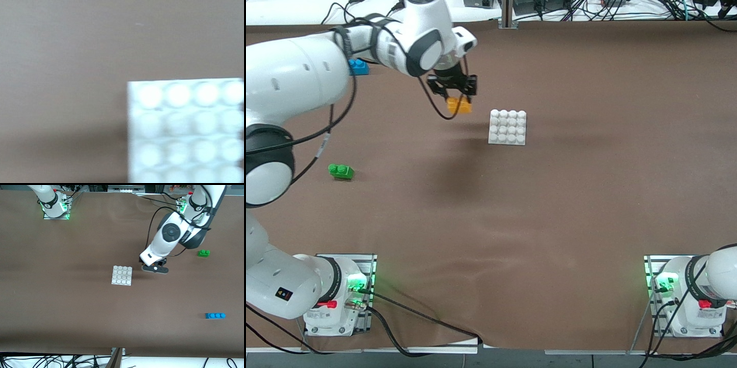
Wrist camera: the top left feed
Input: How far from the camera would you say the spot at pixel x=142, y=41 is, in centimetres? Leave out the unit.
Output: 33.9
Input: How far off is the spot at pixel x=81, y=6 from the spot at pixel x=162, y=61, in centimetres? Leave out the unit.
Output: 10.5
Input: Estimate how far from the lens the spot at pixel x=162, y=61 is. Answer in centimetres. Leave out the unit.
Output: 34.6
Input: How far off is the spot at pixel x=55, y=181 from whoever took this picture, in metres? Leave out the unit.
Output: 0.320
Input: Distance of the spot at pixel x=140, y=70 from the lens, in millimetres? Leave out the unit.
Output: 340
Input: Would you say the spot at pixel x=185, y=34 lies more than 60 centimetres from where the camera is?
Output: no
